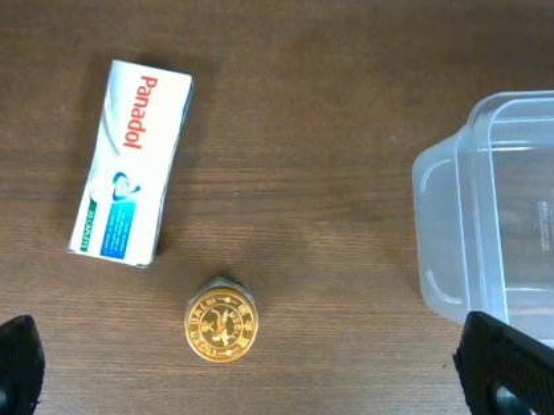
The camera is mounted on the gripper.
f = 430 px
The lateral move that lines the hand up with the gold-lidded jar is 1.7 centimeters left.
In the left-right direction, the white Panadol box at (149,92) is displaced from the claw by 6.5 centimeters left.
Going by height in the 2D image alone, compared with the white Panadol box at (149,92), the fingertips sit lower.
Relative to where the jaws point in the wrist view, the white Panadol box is 0.7 centimeters up.
